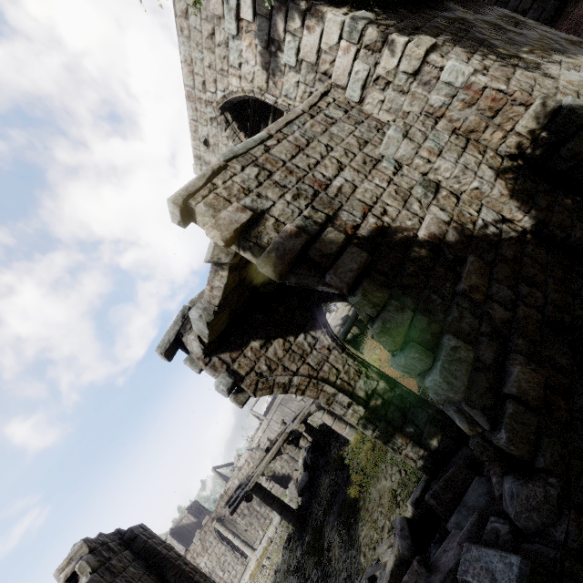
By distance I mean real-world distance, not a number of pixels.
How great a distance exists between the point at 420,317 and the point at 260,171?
3.32 meters

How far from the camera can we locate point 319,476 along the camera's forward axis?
45.4ft

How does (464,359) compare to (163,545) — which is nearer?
(464,359)

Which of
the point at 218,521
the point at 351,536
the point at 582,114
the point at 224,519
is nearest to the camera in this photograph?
the point at 582,114

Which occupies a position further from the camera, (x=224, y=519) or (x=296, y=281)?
(x=224, y=519)

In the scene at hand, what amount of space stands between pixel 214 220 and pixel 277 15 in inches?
214

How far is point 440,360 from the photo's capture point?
3.39 meters

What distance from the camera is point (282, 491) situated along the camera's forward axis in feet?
85.9

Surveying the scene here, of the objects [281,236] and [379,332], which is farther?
[281,236]

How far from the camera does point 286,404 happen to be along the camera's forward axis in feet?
138

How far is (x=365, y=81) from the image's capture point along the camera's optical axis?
6.13 m

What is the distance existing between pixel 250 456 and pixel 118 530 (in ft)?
66.8

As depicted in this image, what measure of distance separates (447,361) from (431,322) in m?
0.56

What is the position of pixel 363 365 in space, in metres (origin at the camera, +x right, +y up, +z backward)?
(1.63, -1.70, -6.66)

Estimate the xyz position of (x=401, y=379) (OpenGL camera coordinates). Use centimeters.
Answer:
(391, -313, -1039)

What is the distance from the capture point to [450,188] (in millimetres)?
5336

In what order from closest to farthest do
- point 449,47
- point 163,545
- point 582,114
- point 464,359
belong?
point 464,359 < point 582,114 < point 449,47 < point 163,545

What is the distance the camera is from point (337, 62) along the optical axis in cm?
614

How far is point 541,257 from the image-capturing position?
15.6 ft

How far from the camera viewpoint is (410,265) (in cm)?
424

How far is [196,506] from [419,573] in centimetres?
4745

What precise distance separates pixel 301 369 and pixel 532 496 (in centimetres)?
418

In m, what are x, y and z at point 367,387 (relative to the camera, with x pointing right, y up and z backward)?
(1.69, -2.14, -6.49)
